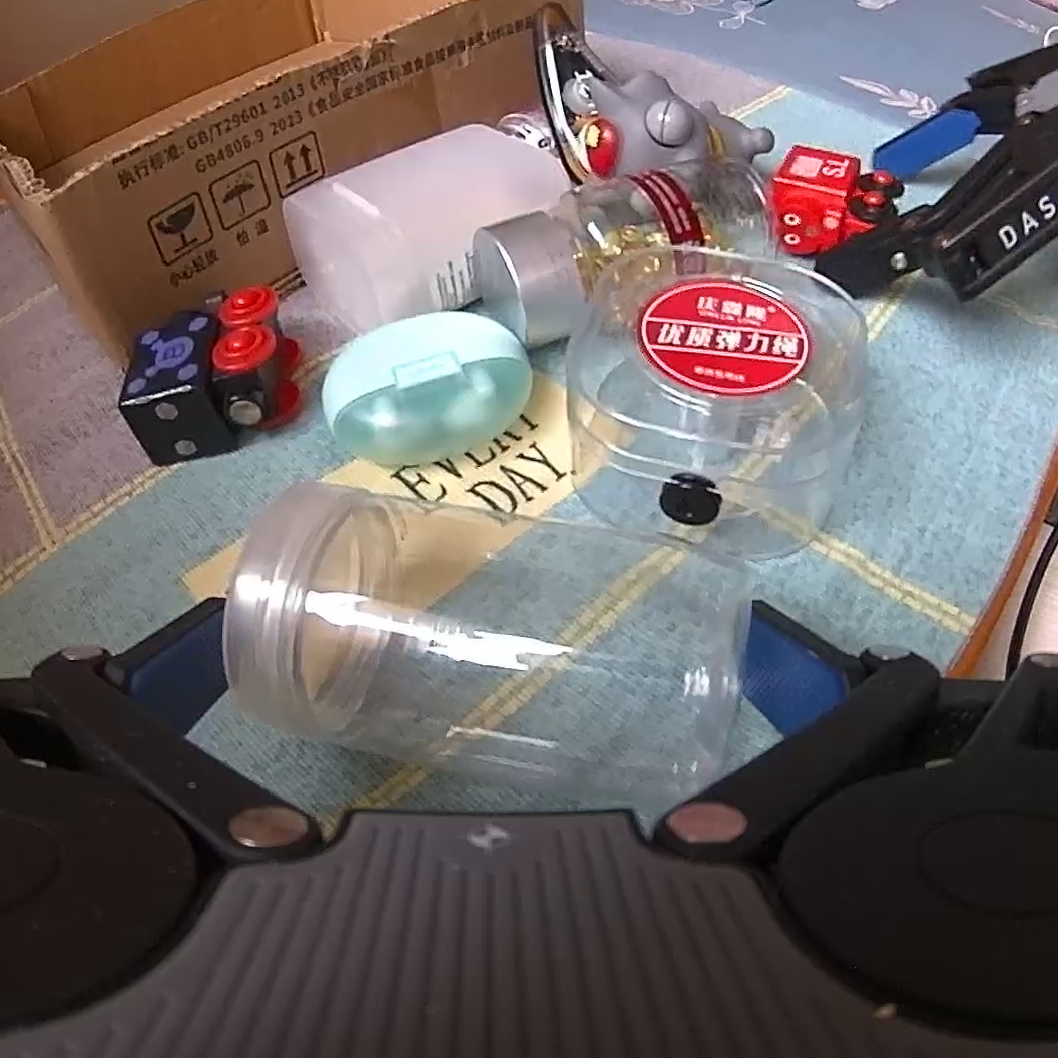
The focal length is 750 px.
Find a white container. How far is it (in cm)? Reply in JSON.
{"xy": [382, 237], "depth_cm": 21.7}
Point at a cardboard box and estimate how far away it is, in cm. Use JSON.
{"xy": [153, 156], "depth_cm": 20.4}
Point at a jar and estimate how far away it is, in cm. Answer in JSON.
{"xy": [537, 265], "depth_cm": 20.4}
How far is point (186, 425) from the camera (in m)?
0.206
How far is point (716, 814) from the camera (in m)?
0.060
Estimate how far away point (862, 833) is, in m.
0.054
